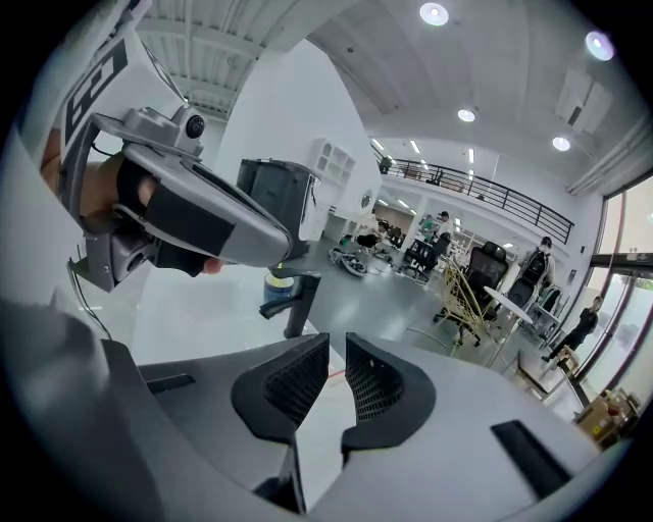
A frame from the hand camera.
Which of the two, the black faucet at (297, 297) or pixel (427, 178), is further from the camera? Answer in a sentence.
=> In terms of distance to the camera, between the black faucet at (297, 297) and pixel (427, 178) the larger belongs to pixel (427, 178).
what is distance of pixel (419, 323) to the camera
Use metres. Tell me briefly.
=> The range from the camera to pixel (419, 323) is 1.38 m.
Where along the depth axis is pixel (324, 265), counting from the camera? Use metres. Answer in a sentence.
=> In this image, the depth of pixel (324, 265) is roughly 1.97 m.
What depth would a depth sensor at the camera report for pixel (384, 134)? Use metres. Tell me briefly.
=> Along the camera's viewing axis, pixel (384, 134) is 5.04 m out.
